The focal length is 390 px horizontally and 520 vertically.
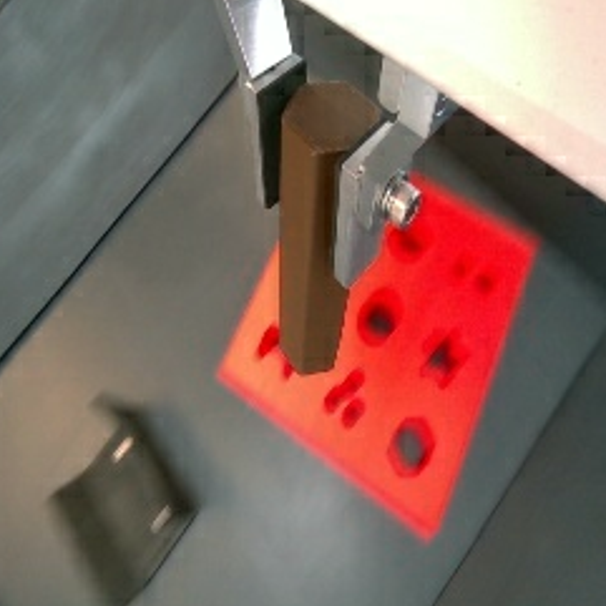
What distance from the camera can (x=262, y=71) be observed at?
127 millimetres

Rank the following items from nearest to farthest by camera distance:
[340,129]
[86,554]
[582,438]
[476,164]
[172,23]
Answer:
[340,129] → [582,438] → [86,554] → [476,164] → [172,23]

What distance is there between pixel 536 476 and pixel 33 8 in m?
0.65

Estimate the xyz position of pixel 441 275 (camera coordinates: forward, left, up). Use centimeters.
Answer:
(38.8, -13.6, 2.1)

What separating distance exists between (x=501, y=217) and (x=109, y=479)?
0.49m

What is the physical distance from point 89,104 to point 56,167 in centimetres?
7.1

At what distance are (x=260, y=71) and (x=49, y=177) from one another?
46.1cm

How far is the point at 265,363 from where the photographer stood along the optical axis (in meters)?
0.39

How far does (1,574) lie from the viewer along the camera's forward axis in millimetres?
435

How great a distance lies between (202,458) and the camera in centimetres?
43.1

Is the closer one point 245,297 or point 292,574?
point 292,574

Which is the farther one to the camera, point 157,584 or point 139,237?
point 139,237

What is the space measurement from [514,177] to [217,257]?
34.1 centimetres

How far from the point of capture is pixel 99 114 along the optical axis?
1.578 ft

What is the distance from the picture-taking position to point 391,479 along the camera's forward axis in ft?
1.16

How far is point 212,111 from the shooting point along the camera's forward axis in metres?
0.53

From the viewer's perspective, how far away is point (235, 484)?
16.54 inches

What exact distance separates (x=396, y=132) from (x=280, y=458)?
35.3cm

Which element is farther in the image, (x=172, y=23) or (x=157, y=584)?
(x=172, y=23)

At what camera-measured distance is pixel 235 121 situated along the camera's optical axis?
1.722 ft

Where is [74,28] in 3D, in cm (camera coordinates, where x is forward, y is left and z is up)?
(45.6, 27.2, 24.5)

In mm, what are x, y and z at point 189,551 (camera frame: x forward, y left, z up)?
(411, 119, -197)

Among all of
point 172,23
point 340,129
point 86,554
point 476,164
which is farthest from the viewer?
point 172,23
